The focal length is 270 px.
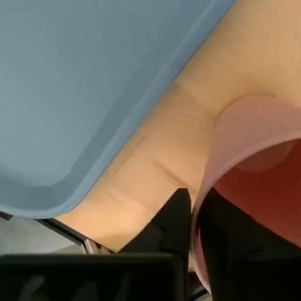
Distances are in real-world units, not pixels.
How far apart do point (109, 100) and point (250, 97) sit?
93 mm

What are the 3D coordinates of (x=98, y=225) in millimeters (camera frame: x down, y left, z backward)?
(72, 50, -262)

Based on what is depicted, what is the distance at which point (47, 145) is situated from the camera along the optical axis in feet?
0.722

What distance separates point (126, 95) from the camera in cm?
18.3

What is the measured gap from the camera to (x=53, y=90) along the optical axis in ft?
0.630

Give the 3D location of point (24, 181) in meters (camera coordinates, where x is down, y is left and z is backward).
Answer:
(0.028, 0.111, -0.244)

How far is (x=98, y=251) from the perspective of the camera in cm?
28.4

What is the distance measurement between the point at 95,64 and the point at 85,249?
0.199 m

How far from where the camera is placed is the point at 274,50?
0.494ft

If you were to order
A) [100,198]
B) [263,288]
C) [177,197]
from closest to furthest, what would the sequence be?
[263,288] → [177,197] → [100,198]

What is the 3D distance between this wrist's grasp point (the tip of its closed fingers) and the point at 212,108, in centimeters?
8.6

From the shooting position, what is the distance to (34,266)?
0.035 m

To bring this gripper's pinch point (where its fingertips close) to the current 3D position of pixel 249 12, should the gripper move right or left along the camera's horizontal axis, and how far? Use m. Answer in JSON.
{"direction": "right", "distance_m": 0.037}

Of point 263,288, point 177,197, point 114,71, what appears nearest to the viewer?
point 263,288

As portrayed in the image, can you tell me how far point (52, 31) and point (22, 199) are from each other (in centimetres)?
14.3

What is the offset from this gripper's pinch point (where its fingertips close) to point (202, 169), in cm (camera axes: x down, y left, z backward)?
(-0.5, -2.3, -9.5)

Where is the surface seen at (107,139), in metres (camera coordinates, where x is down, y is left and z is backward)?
(-0.008, 0.032, -0.203)

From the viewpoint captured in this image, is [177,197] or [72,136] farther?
[72,136]

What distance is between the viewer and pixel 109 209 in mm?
247

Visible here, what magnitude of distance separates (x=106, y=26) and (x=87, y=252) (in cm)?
22.6

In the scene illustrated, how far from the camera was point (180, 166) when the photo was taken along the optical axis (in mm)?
206

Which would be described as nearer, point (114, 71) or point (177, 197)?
point (177, 197)

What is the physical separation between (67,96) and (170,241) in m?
0.155

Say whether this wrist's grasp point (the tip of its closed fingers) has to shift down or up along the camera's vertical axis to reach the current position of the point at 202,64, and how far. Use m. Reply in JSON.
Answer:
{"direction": "up", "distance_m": 0.071}

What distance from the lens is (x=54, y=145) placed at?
0.715ft

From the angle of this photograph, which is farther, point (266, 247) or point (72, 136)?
point (72, 136)

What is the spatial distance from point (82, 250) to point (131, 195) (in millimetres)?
106
